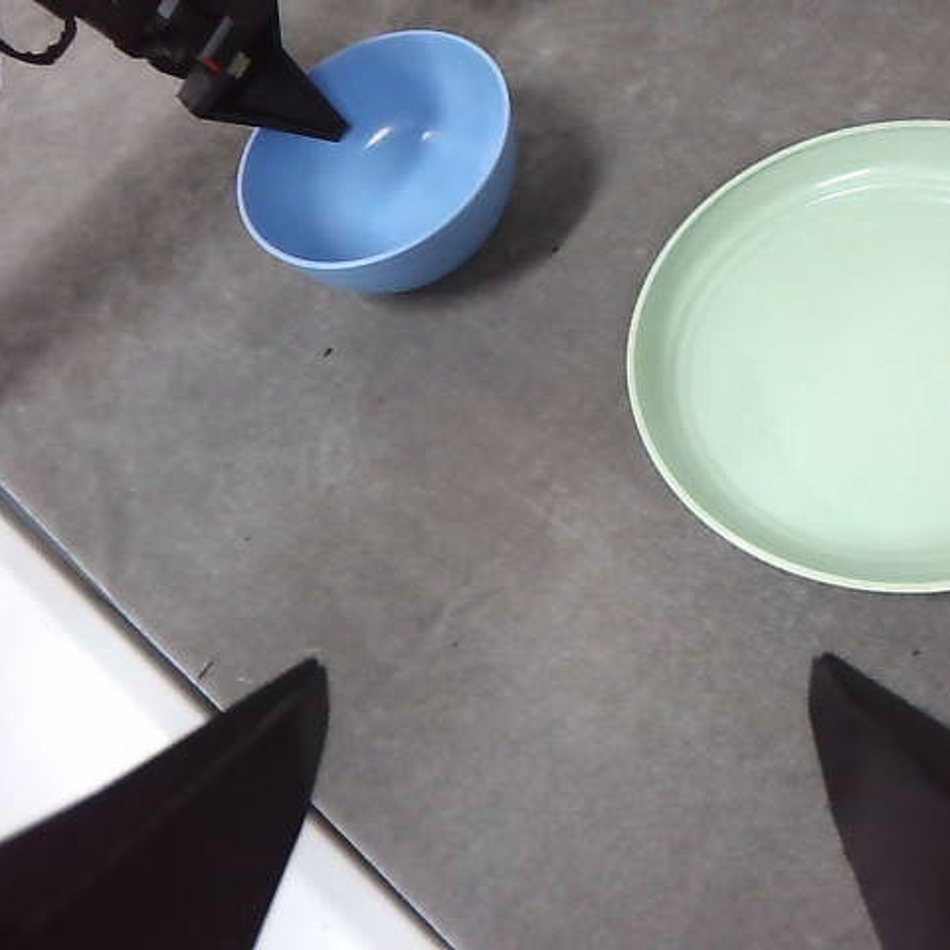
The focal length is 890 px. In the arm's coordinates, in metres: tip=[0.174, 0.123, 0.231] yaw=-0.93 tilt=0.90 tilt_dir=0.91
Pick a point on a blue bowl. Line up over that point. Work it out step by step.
Blue bowl: at (382, 171)
Spot straight below the gripper: (758, 840)
Offset right in the picture ~ -0.161 m
Offset up in the picture ~ 0.324 m
Picture right, in the arm's axes = (cos(yaw), sin(yaw)) = (cos(-0.93), sin(-0.93)) = (0.598, -0.802)
Picture up, in the arm's axes = (-sin(yaw), cos(yaw)) = (0.802, 0.598)
Move = offset right * picture right + offset up * picture up = -0.161 * (0.598, -0.802) + 0.324 * (0.802, 0.598) = (0.164, 0.323) m
New position = tip + move = (0.174, 0.123) + (0.164, 0.323) = (0.338, 0.446) m
Length of the move = sqrt(0.164**2 + 0.323**2) = 0.362 m
Lined up before moving (within 0.02 m)? 0.362 >= 0.02, so no
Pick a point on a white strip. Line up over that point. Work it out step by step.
White strip: at (58, 673)
Spot straight below the gripper: (758, 840)
Offset right in the picture ~ -0.304 m
Offset up in the picture ~ 0.073 m
Picture right, in the arm's axes = (cos(yaw), sin(yaw)) = (cos(-0.93), sin(-0.93)) = (0.598, -0.802)
Picture up, in the arm's axes = (-sin(yaw), cos(yaw)) = (0.802, 0.598)
Move = offset right * picture right + offset up * picture up = -0.304 * (0.598, -0.802) + 0.073 * (0.802, 0.598) = (-0.123, 0.287) m
New position = tip + move = (0.174, 0.123) + (-0.123, 0.287) = (0.051, 0.410) m
Length of the move = sqrt((-0.123)**2 + 0.287**2) = 0.312 m
Lined up before moving (within 0.02 m)? 0.312 >= 0.02, so no
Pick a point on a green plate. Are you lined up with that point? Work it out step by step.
Green plate: at (909, 357)
Spot straight below the gripper: (758, 840)
Offset right in the picture ~ 0.075 m
Offset up in the picture ~ 0.174 m
Picture right, in the arm's axes = (cos(yaw), sin(yaw)) = (cos(-0.93), sin(-0.93)) = (0.598, -0.802)
Picture up, in the arm's axes = (-sin(yaw), cos(yaw)) = (0.802, 0.598)
Move = offset right * picture right + offset up * picture up = 0.075 * (0.598, -0.802) + 0.174 * (0.802, 0.598) = (0.184, 0.044) m
New position = tip + move = (0.174, 0.123) + (0.184, 0.044) = (0.358, 0.167) m
Length of the move = sqrt(0.184**2 + 0.044**2) = 0.189 m
Lined up (within 0.02 m)? 0.189 >= 0.02, so no
